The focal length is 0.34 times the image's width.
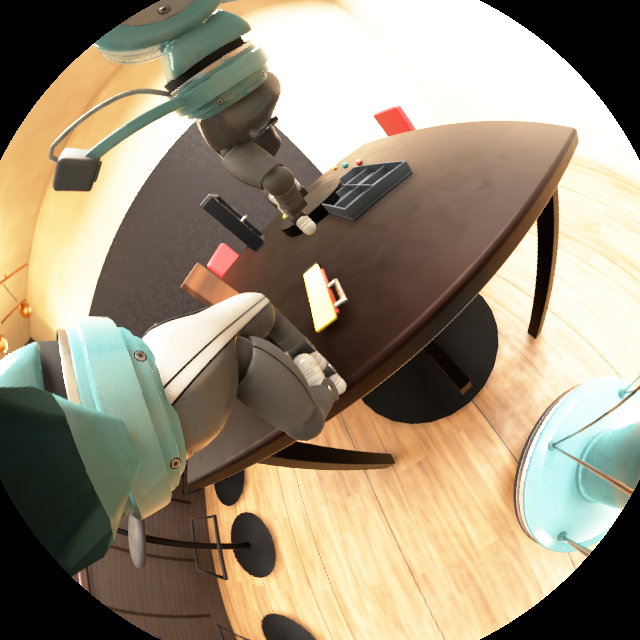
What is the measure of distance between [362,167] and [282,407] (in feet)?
1.745

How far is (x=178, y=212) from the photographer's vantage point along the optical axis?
4.924 ft

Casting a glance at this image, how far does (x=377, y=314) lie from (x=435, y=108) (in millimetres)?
3089

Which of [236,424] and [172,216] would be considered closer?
[236,424]

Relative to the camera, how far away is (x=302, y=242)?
0.428 metres

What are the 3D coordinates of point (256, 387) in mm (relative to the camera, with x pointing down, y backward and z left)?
(26, -79, 25)

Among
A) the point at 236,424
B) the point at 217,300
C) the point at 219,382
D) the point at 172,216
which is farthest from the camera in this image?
the point at 172,216

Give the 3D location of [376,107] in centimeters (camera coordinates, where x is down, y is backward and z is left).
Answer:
(-221.3, -140.6, -58.8)

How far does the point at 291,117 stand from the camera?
1.351m

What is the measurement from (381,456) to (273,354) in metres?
0.773

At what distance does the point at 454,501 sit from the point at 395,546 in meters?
0.288

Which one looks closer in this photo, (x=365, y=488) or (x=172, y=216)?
(x=365, y=488)

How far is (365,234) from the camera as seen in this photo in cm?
28.0

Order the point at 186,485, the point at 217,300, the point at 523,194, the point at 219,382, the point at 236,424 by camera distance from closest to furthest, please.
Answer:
the point at 219,382
the point at 523,194
the point at 236,424
the point at 217,300
the point at 186,485

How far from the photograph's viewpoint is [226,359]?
0.223 ft

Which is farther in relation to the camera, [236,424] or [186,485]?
[186,485]

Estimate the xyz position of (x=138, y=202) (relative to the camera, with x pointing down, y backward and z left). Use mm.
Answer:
(-1096, -1285, 1692)

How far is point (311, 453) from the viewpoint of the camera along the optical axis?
417mm

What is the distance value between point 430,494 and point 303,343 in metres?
0.827

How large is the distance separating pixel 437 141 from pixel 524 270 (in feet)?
2.657

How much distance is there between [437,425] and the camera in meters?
0.671

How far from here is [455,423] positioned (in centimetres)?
62.7

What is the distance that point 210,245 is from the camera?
1778 millimetres
